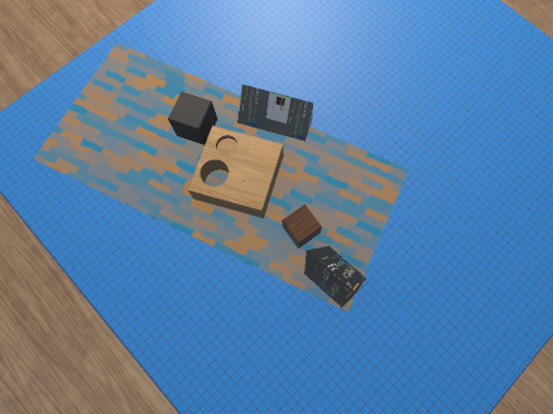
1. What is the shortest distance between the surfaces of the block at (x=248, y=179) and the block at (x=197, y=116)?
~10 mm
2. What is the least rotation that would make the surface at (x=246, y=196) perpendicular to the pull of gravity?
~0 degrees
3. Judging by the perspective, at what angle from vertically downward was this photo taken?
~16 degrees
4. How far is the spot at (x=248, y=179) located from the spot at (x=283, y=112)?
~124 mm
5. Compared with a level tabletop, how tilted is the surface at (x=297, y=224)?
~0 degrees
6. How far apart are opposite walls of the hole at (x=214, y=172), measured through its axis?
~42 mm
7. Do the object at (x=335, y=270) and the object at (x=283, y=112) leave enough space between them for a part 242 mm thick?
no
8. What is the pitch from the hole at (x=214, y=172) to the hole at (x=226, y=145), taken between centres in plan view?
~46 mm
